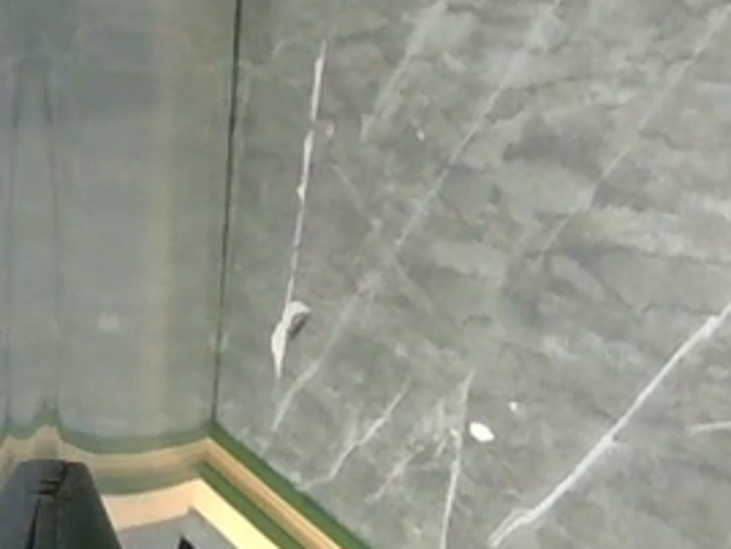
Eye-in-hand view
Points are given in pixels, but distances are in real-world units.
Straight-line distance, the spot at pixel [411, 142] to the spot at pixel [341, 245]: 44mm.
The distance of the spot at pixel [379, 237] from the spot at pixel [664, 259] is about 91mm.
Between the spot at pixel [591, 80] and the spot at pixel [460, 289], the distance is 69mm.
